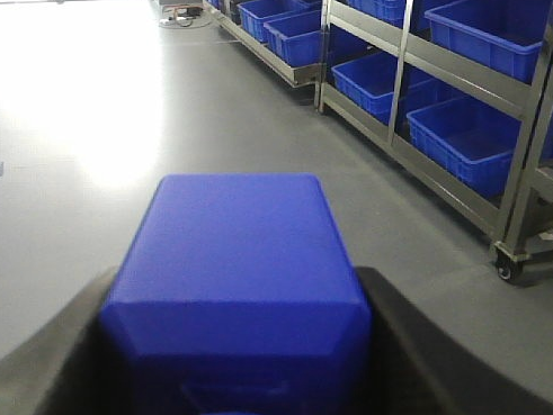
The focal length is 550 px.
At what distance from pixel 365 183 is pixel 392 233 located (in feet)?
1.120

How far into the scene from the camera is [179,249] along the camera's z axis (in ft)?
0.345

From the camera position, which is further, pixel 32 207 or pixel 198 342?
pixel 32 207

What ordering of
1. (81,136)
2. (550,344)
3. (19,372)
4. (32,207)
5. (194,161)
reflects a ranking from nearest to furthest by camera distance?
(19,372) < (550,344) < (32,207) < (194,161) < (81,136)

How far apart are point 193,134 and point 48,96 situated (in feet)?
3.183

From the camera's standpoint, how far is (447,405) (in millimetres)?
73

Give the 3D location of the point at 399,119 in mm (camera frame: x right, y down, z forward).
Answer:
(482, -347, 2205)

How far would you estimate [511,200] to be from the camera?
5.498 feet

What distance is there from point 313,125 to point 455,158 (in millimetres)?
929

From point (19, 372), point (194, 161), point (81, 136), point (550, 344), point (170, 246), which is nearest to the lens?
point (19, 372)

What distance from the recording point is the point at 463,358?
8.9 cm

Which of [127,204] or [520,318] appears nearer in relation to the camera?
[520,318]

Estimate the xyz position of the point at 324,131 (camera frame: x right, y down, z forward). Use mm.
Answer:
(231, -365, 2641)

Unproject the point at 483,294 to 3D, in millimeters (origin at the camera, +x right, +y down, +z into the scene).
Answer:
(601, 250, 1696)

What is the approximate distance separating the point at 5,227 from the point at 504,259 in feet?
5.336

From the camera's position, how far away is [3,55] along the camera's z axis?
3.560 m

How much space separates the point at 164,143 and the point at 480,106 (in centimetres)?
132.9

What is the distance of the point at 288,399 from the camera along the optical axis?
90 millimetres

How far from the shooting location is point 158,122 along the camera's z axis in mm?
2704

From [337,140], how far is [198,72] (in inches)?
46.91

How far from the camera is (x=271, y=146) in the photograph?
98.29 inches

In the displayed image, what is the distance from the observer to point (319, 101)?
2.826 metres

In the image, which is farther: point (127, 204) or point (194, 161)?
point (194, 161)
